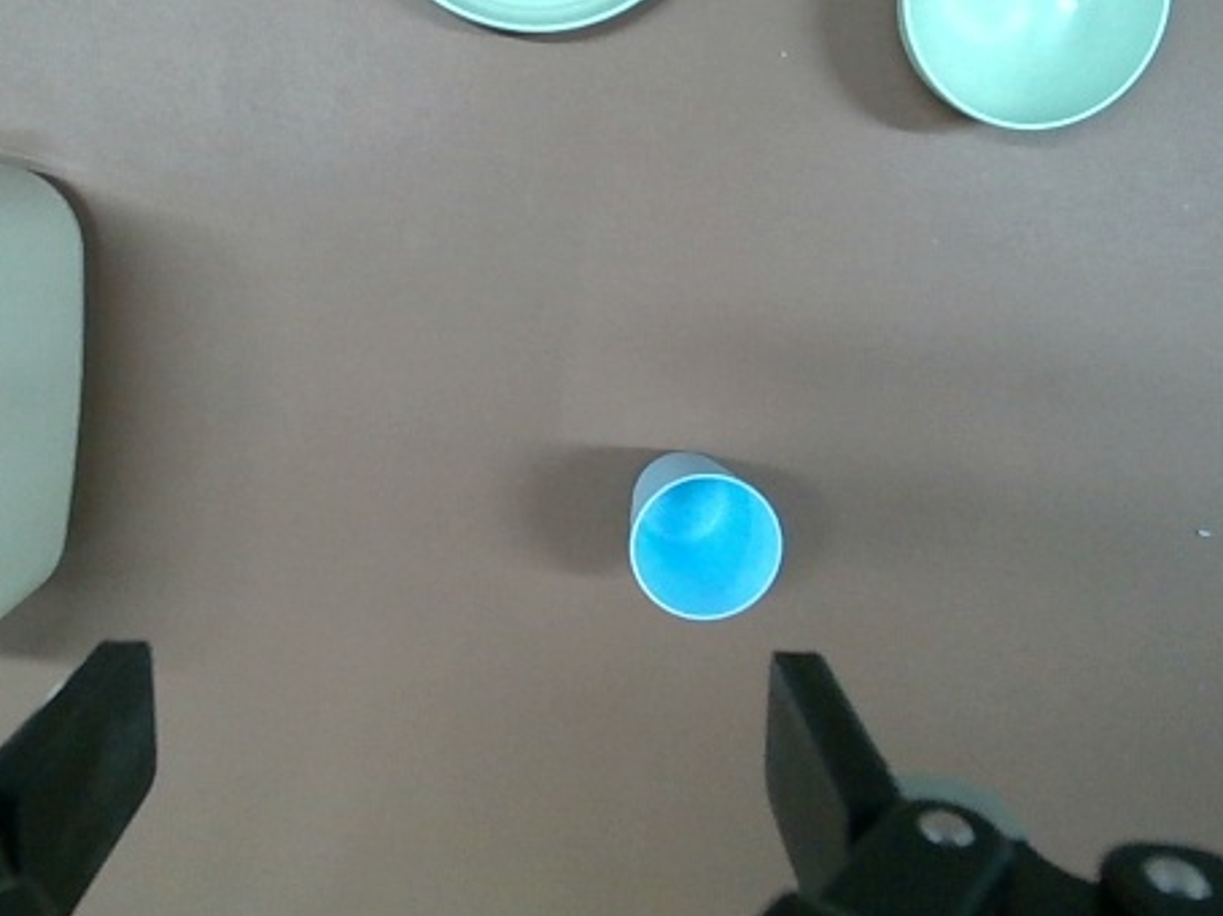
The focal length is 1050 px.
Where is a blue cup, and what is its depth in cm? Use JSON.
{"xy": [709, 537], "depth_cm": 58.9}
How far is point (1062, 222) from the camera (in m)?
0.59
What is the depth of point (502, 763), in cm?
63.3
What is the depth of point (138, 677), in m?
0.15
